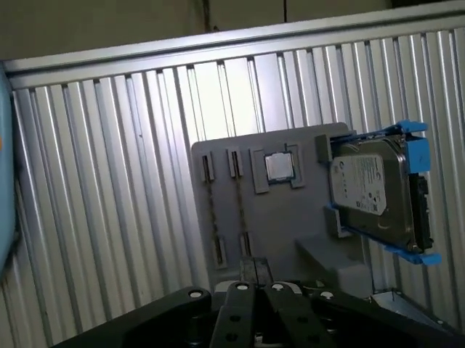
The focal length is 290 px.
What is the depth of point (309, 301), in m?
0.103
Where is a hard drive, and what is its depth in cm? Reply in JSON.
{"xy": [378, 186], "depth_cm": 26.5}
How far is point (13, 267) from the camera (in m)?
0.363
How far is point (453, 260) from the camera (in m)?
0.401
